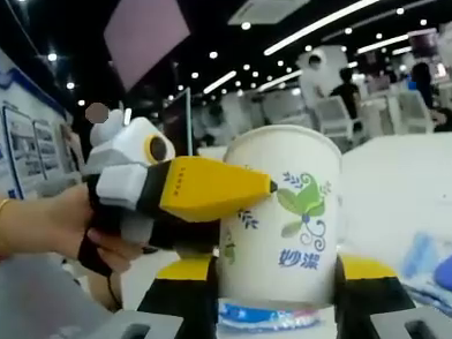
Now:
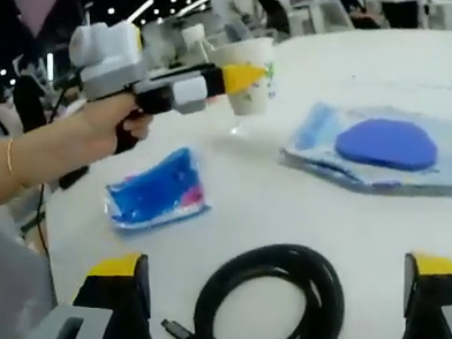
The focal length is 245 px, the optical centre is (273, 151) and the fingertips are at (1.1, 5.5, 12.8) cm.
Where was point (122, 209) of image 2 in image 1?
[228, 307]
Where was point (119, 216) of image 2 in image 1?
[225, 313]
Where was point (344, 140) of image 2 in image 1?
[441, 270]
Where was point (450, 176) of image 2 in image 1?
out of view
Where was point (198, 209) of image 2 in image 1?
[310, 322]
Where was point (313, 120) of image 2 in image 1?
[415, 250]
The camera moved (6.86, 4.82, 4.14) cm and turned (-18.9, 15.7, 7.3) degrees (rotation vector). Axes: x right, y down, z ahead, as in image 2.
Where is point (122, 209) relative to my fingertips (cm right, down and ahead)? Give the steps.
Same point in image 1: (228, 307)
Lens distortion: too large to triangulate
Estimated depth ≈ 25.2 cm
Right of the camera ≈ -18.4 cm
Down from the camera ≈ 7.1 cm
From the fingertips = (right, down, depth) - fingertips = (-18.4, 7.1, 25.2) - (1.1, 5.5, 12.8) = (-19.5, 1.6, 12.4) cm
Between the fingers? no
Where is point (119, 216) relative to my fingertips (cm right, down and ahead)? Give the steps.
Same point in image 1: (225, 313)
Lens distortion: too large to triangulate
Estimated depth ≈ 24.4 cm
Right of the camera ≈ -18.5 cm
Down from the camera ≈ 7.8 cm
From the fingertips = (right, down, depth) - fingertips = (-18.5, 7.8, 24.4) - (1.1, 5.5, 12.8) = (-19.6, 2.3, 11.6) cm
Between the fingers? no
